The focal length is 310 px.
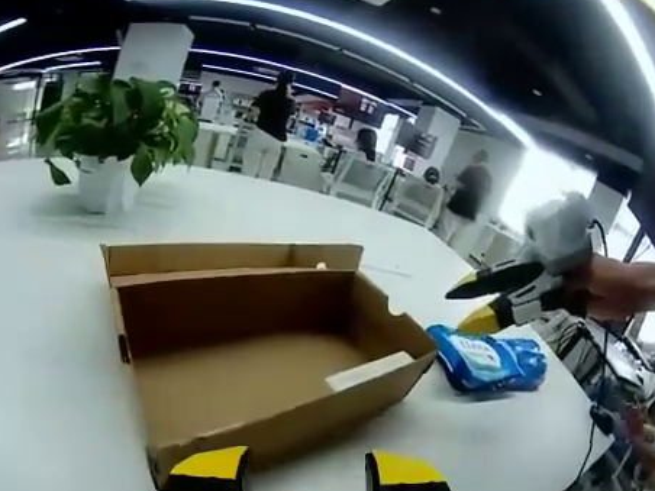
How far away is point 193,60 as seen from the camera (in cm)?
459.9

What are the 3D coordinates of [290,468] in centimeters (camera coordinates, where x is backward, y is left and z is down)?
(-20.4, 2.9, 18.4)

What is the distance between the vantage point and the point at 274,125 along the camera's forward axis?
8.440 feet

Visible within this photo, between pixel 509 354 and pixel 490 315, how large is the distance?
0.255 metres

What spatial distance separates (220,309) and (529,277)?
350 millimetres

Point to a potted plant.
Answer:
(115, 129)

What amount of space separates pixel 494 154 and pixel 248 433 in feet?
18.261

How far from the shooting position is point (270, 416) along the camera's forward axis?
0.160m

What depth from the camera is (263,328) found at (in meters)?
0.340

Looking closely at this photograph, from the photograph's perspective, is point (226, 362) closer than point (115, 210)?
Yes

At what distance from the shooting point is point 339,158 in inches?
109.80

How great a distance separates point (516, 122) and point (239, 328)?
16.847 ft

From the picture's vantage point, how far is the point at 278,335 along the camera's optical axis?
0.358 m

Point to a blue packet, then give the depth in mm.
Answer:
(487, 362), 397 mm

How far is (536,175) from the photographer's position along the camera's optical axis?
390.4cm

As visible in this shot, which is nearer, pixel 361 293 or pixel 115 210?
pixel 361 293

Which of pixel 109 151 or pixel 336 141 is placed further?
pixel 336 141

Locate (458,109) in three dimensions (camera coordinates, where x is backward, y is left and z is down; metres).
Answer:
(-4.647, -2.266, -2.487)

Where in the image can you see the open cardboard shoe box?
[252,346]

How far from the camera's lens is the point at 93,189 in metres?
0.466
